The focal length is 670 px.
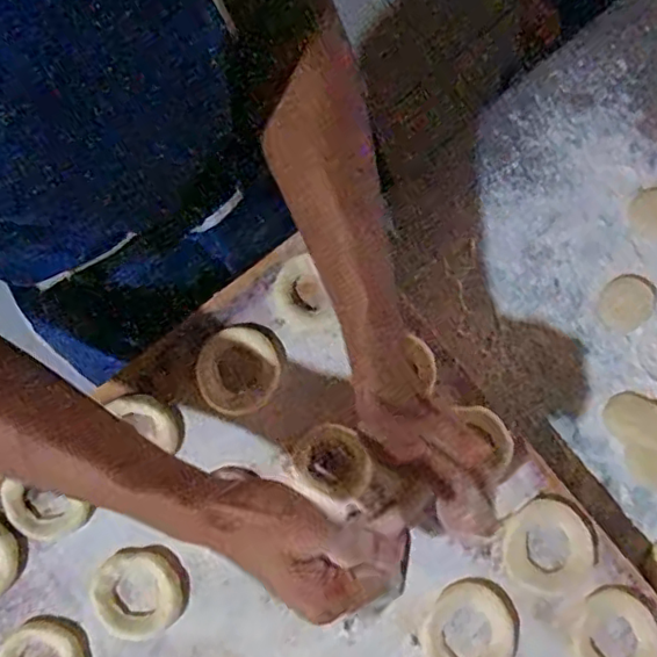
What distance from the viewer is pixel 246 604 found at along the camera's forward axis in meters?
0.49

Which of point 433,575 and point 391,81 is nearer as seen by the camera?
point 433,575

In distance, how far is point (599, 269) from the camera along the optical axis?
1.831 ft

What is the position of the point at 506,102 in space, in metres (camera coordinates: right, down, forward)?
(0.156, -0.198, 0.584)

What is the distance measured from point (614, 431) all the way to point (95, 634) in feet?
1.40

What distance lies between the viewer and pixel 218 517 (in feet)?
1.20

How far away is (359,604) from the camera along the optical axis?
37.3 centimetres

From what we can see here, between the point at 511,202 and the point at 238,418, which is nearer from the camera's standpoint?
the point at 238,418

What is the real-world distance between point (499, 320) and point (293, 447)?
0.20m

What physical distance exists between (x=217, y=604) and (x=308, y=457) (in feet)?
0.41

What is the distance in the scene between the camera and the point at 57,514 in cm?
49.9

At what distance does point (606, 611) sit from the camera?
48.4 cm

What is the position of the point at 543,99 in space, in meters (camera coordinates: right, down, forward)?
(0.189, -0.201, 0.584)

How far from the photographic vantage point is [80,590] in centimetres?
48.9

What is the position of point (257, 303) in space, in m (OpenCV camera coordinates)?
(-0.056, -0.020, 0.523)

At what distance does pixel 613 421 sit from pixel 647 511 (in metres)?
0.07

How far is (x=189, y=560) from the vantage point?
490mm

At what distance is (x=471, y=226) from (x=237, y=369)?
0.771 feet

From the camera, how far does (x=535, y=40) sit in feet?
1.92

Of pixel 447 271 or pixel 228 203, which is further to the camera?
pixel 447 271

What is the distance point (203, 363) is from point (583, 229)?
0.34 meters
